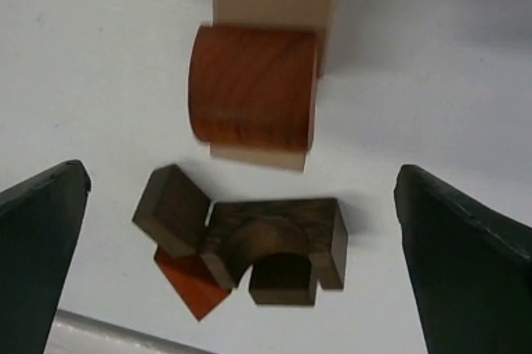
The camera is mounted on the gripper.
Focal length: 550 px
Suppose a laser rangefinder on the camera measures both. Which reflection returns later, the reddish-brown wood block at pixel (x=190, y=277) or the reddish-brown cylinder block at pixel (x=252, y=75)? The reddish-brown wood block
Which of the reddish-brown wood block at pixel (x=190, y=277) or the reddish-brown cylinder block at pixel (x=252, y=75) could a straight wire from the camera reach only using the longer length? The reddish-brown wood block
